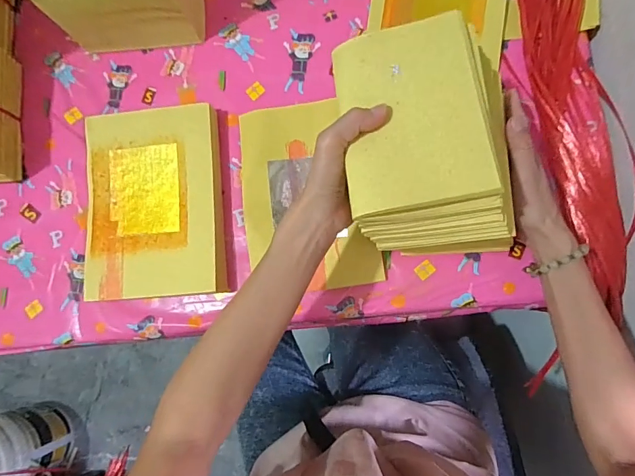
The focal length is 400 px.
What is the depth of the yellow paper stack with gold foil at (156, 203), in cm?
49.5
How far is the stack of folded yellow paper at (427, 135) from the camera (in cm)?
34.5
